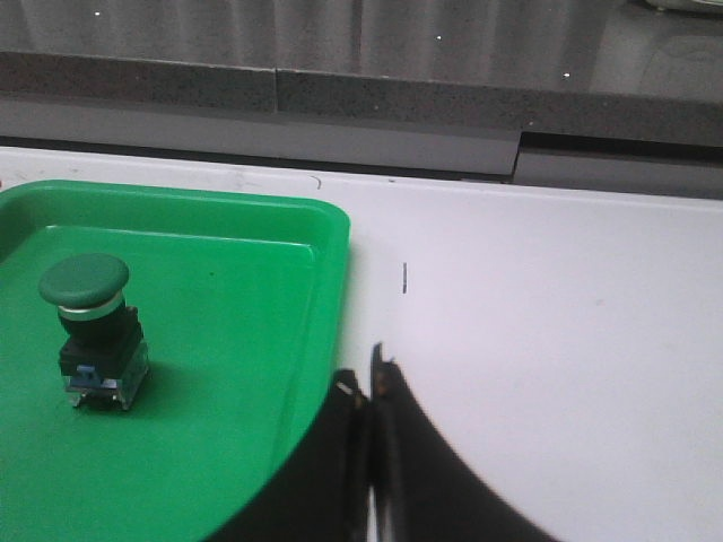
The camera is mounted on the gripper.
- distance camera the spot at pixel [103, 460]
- 26.1 cm
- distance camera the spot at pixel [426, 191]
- 51.6 cm
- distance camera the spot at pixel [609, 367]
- 33.4 cm
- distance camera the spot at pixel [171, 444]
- 27.1 cm
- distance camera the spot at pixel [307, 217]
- 41.7 cm
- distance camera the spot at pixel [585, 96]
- 47.6 cm
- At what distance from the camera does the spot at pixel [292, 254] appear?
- 41.5 cm
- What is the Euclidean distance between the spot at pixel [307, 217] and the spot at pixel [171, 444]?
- 19.7 cm
